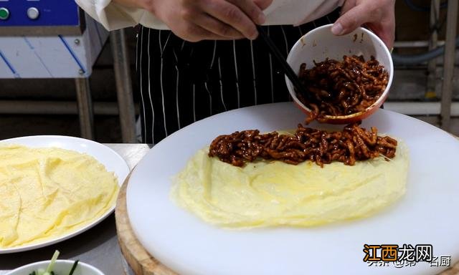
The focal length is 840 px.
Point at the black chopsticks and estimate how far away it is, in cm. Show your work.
Location: (282, 61)
Opposite edges: (257, 26), (305, 95)
Size in the image = √((305 − 257)² + (95 − 26)²) = 84 px
True size ≈ 10.6 cm
Depth = focal length × true size ÷ size in the image = 840 × 10.6 ÷ 84 = 106.0 cm
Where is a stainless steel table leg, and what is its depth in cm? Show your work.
Location: (124, 87)
Opposite edges: (117, 31), (130, 142)
Size in the image = √((130 − 117)² + (142 − 31)²) = 112 px
True size ≈ 24.8 cm
Depth = focal length × true size ÷ size in the image = 840 × 24.8 ÷ 112 = 186.0 cm
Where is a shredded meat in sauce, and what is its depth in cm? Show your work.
Location: (303, 146)
Opposite edges: (210, 147), (396, 143)
Size in the image = √((396 − 210)² + (147 − 143)²) = 186 px
True size ≈ 22.8 cm
Depth = focal length × true size ÷ size in the image = 840 × 22.8 ÷ 186 = 103.0 cm
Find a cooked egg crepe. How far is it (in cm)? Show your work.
Location: (289, 190)
Opposite edges: (171, 194), (405, 183)
Size in the image = √((405 − 171)² + (194 − 183)²) = 234 px
True size ≈ 26.9 cm
Depth = focal length × true size ÷ size in the image = 840 × 26.9 ÷ 234 = 96.6 cm
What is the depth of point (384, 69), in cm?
107.4
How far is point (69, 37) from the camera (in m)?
1.676
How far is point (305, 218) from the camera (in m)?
0.908
